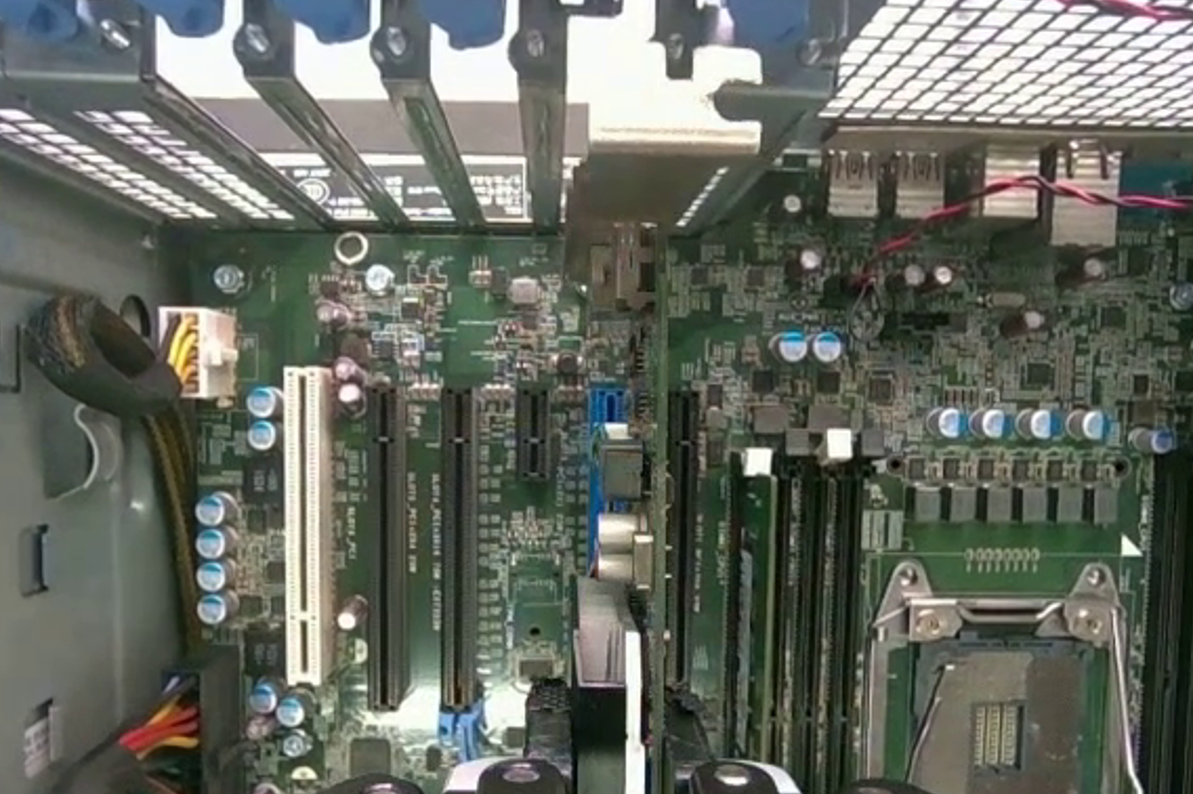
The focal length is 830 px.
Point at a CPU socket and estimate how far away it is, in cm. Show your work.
Location: (994, 719)
Edge pixels: (864, 713), (1129, 716)
Apparent size = √((1129 - 864)² + (716 - 713)²) = 265 px
Real size ≈ 7.8 cm
Depth = focal length × real size / apparent size = 830 × 7.8 / 265 = 24.4 cm
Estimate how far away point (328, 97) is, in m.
0.13
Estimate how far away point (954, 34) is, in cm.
14.8
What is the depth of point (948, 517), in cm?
23.2
